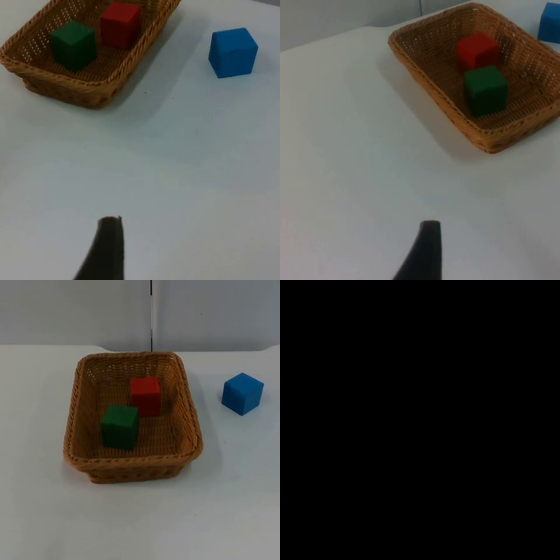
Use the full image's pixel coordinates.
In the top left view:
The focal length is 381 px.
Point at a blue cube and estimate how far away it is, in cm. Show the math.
Location: (232, 52)
Edge pixels: (208, 56), (257, 49)
Size in the image = √((257 − 208)² + (56 − 49)²) = 49 px
Real size ≈ 7.2 cm
Distance = focal length × real size / size in the image = 381 × 7.2 / 49 = 56.0 cm
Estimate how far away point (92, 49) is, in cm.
58.8
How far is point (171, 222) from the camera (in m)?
0.42
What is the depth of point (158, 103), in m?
0.55
